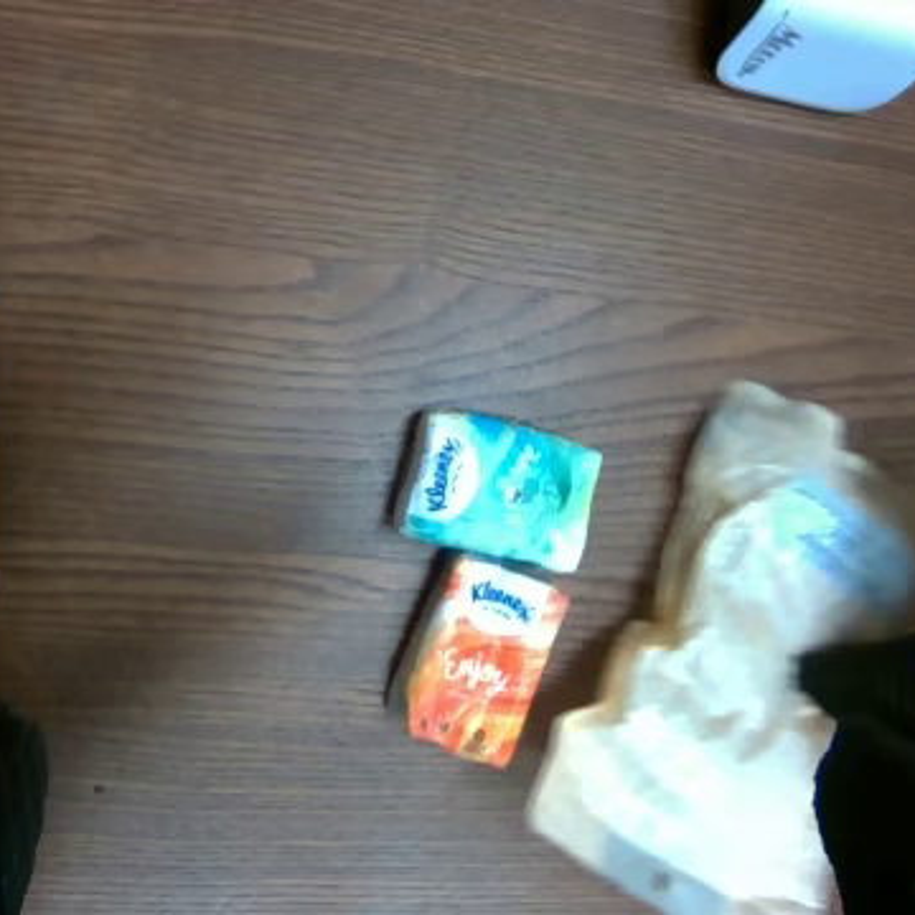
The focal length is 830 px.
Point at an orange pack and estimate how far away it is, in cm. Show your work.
Pixel: (479, 657)
Opposite edges: (445, 747), (510, 571)
Apparent span = sqrt((510 - 445)^2 + (747 - 571)^2) = 188 px
Actual span ≈ 7.5 cm
Distance from the camera = focal length * actual span / apparent span = 830 * 7.5 / 188 = 33.1 cm
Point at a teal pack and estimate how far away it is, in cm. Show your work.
Pixel: (496, 496)
Opposite edges: (410, 468), (590, 509)
Apparent span = sqrt((590 - 410)^2 + (509 - 468)^2) = 185 px
Actual span ≈ 7.6 cm
Distance from the camera = focal length * actual span / apparent span = 830 * 7.6 / 185 = 34.1 cm
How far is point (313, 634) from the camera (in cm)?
34.2
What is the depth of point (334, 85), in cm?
34.3
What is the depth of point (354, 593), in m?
0.35
